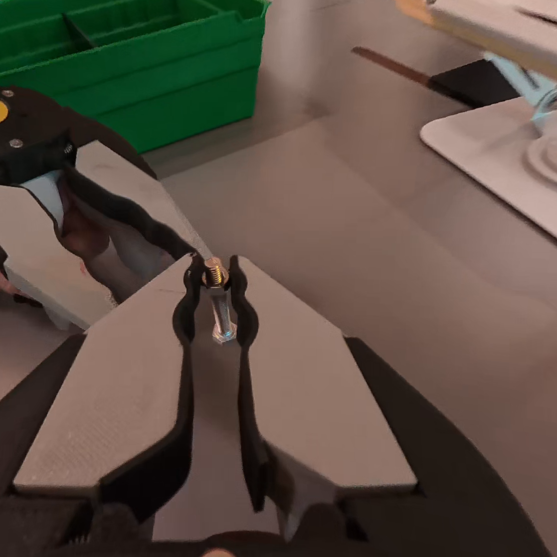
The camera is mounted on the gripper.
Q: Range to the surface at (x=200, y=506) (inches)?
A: Around 7.3 inches.
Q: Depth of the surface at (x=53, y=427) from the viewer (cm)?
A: Around 6.6 centimetres.
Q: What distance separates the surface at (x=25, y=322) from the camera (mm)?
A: Around 250 millimetres.
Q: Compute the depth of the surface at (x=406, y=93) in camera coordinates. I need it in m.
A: Around 0.480 metres.
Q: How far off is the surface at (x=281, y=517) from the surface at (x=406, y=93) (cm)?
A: Around 44.9 centimetres.
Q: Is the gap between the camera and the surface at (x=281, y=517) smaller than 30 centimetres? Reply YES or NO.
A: YES.
